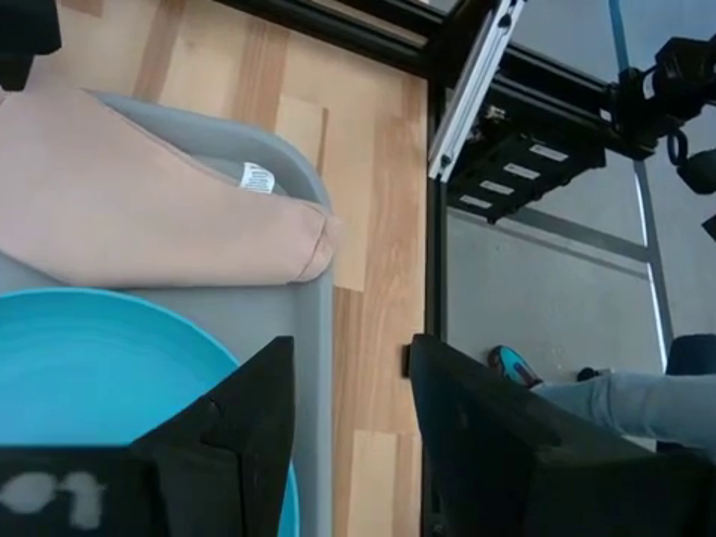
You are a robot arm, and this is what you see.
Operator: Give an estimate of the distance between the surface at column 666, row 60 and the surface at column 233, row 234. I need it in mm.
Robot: Roughly 460 millimeters in a straight line.
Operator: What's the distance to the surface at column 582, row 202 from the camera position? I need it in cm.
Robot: Around 187 centimeters.
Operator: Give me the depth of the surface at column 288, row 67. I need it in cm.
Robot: 42 centimeters from the camera.
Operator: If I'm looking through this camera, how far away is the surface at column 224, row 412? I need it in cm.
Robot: Its depth is about 7 centimeters.
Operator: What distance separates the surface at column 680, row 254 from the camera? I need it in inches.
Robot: Estimated at 79 inches.
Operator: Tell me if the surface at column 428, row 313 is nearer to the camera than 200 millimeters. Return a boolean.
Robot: false
